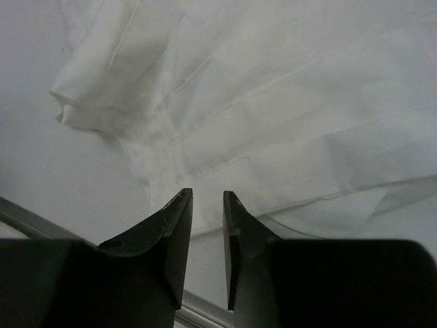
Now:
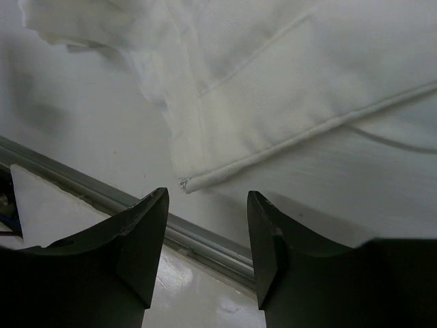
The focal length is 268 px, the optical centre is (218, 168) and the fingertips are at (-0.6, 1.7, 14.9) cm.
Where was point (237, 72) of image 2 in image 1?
[204, 175]
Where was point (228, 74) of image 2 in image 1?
[198, 175]
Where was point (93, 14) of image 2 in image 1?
[106, 115]
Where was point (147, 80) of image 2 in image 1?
[137, 164]
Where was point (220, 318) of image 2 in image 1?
out of view
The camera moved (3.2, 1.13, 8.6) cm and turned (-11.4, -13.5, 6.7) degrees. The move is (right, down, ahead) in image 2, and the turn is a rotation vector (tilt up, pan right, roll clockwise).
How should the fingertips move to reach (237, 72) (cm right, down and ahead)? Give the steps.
Same point in image 1: (204, 175)
Lens distortion: small
Without the rotation = (204, 175) rotated by (11.4, 13.5, -6.7) degrees = (266, 119)
Disparity in y = 119 - 72 = 47 px
Pixels from centre = 119 - 168 = -49 px
Depth = (focal length * move down - pixels from centre * move ahead) / disparity = (268 * 1.13 - (-49) * 8.6) / 47 = (302.84 - (-421.4)) / 47 = 724.24 / 47 = 15.4 cm
Right of the camera = (x - centre x) * depth / focal length = (237 - 218) * 15.4 / 268 = 1.1 cm
Down from the camera = (y - centre y) * depth / focal length = (72 - 168) * 15.4 / 268 = -5.5 cm
Offset = (right, down, depth) - fingertips = (1.1, -5.5, 15.4) - (-0.6, 1.7, 14.9) = (1.7, -7.2, 0.5) cm
If I closed now, would that point be between the fingertips? no
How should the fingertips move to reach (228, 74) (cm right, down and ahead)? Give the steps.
Same point in image 1: (198, 175)
Lens distortion: small
Without the rotation = (198, 175) rotated by (11.4, 13.5, -6.7) degrees = (260, 119)
Disparity in y = 119 - 74 = 45 px
Pixels from centre = 119 - 168 = -49 px
Depth = (focal length * move down - pixels from centre * move ahead) / disparity = (268 * 1.13 - (-49) * 8.6) / 45 = (302.84 - (-421.4)) / 45 = 724.24 / 45 = 16.1 cm
Right of the camera = (x - centre x) * depth / focal length = (228 - 218) * 16.1 / 268 = 0.6 cm
Down from the camera = (y - centre y) * depth / focal length = (74 - 168) * 16.1 / 268 = -5.6 cm
Offset = (right, down, depth) - fingertips = (0.6, -5.6, 16.1) - (-0.6, 1.7, 14.9) = (1.2, -7.3, 1.2) cm
If I closed now, would that point be between the fingertips? no
